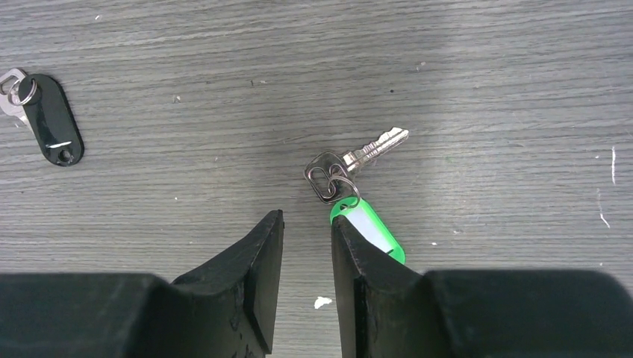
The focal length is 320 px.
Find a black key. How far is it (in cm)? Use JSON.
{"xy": [47, 108], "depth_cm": 16.6}
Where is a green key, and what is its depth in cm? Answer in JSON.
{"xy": [361, 215], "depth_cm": 15.8}
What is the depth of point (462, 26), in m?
0.138
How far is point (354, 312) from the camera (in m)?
0.067
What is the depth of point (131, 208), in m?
0.177
